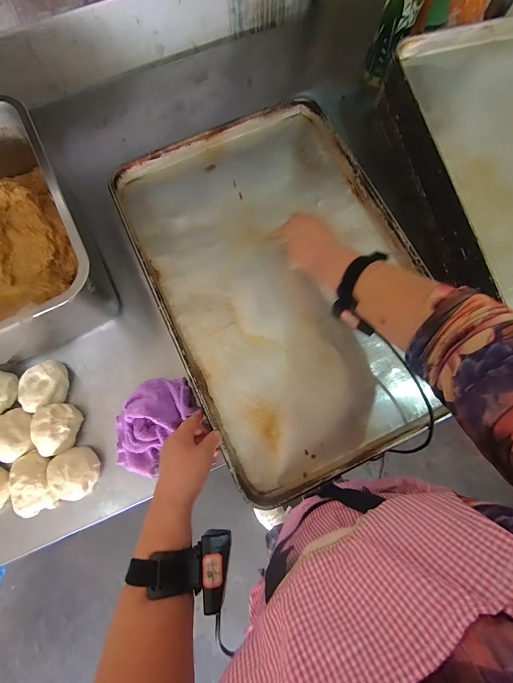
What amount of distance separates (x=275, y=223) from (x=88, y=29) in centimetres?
52.3

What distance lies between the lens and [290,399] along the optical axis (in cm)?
47.8

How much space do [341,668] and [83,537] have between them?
4.365 feet

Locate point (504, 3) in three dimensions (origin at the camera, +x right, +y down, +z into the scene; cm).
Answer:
(43.8, -59.8, 54.4)

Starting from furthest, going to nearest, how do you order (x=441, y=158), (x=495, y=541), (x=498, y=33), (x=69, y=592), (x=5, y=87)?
1. (x=69, y=592)
2. (x=5, y=87)
3. (x=498, y=33)
4. (x=441, y=158)
5. (x=495, y=541)

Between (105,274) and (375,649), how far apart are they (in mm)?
565

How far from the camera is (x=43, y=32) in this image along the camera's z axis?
1.825ft

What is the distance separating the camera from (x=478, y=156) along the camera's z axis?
0.499 metres

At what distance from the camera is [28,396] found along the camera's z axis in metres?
0.471

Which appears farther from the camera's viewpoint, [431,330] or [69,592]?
[69,592]

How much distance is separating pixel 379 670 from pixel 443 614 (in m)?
0.047

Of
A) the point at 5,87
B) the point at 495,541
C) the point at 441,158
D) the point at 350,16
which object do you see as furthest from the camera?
the point at 350,16

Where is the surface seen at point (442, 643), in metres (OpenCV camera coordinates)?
(0.100, 0.163, 0.165)

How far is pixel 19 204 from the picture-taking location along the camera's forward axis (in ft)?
1.534

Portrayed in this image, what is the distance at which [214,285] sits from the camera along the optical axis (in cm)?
51.7

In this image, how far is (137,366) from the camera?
0.524 meters

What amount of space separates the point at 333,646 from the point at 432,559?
0.271 ft

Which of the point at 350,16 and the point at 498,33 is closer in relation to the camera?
the point at 498,33

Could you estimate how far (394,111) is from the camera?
0.543 m

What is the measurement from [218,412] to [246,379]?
66 millimetres

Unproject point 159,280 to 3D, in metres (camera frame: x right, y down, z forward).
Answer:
(-0.162, -0.103, 0.516)

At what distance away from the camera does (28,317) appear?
0.365 metres

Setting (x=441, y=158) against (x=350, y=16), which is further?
(x=350, y=16)
